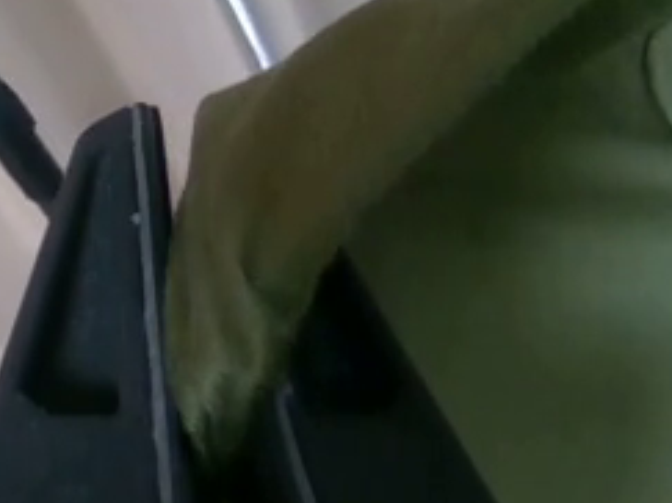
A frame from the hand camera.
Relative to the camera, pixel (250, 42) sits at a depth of 74.0 centimetres.
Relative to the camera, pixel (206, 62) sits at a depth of 75.3 centimetres.
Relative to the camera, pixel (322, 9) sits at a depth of 74.3 centimetres.
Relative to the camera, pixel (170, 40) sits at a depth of 73.2 centimetres.
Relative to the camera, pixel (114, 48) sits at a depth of 74.7 centimetres.
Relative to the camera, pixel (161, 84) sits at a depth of 78.5 centimetres.
